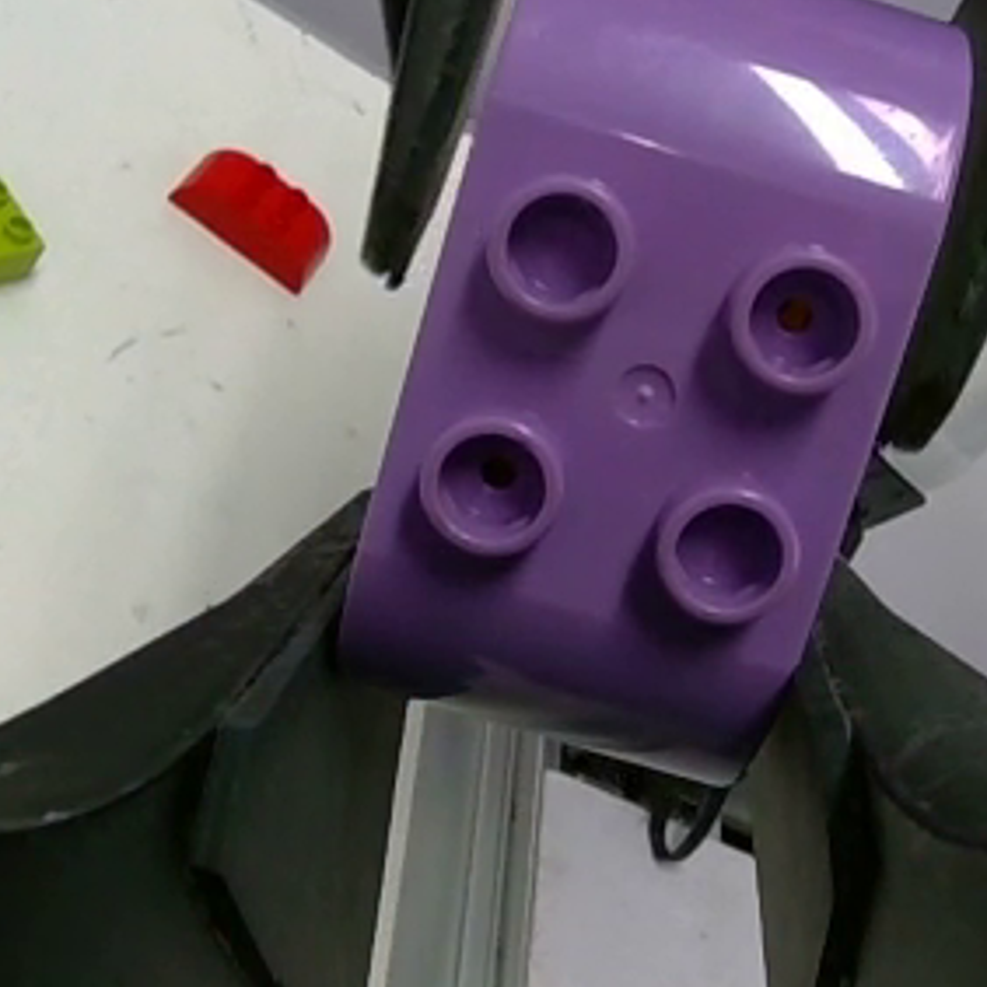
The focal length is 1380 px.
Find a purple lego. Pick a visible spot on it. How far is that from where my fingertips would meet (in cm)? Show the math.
Where the fingertips would meet: pixel (575, 525), depth ~ 14.9 cm
Purple lego: pixel (715, 145), depth ~ 9.0 cm
Forward = object depth - fingertip depth = 9.0 - 14.9 = -5.9 cm
Right of the fingertips ~ 1.1 cm
Down from the fingertips ~ -3.2 cm
Straight-line distance = sqrt(forward**2 + right**2 + down**2) = sqrt((-5.9)**2 + 1.1**2 + (-3.2)**2) = 6.8 cm
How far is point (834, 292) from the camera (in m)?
0.09
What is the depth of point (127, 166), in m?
0.54
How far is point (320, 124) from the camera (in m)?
0.63
